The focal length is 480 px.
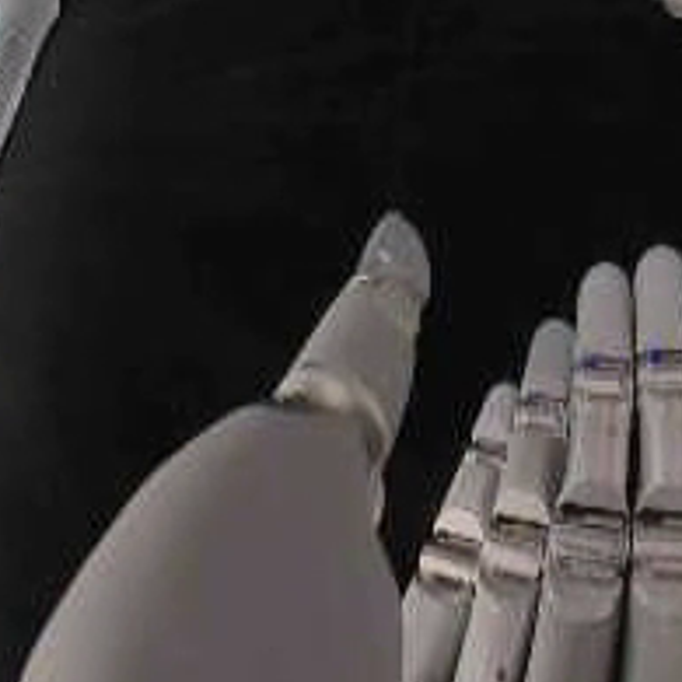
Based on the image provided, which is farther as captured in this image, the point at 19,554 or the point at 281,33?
the point at 281,33

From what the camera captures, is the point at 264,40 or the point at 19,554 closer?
the point at 19,554

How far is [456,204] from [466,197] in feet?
0.06

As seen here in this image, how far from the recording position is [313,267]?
76.7 cm

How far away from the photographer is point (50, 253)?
3.268 feet

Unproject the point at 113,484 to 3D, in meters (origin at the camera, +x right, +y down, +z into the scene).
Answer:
(-0.377, 0.179, 0.724)

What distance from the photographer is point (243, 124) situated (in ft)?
3.15

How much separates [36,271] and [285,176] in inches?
24.50

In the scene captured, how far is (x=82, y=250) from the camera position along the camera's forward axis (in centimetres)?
96.2

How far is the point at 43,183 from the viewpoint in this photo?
112.5 cm

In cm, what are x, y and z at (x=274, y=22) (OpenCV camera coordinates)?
(-15.8, -62.0, 108.0)

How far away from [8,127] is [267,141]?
1086 mm

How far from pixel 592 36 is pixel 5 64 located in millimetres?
1744

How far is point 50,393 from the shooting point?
0.84 meters

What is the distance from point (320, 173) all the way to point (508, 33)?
16.78 inches

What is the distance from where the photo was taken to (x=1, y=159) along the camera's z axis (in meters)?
1.28

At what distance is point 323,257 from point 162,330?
30.0cm

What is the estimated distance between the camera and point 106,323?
85.7 centimetres

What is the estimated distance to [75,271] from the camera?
94.4 centimetres

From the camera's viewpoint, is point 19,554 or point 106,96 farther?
point 106,96

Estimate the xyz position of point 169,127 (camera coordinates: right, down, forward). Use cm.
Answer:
(-38.7, -40.0, 103.6)
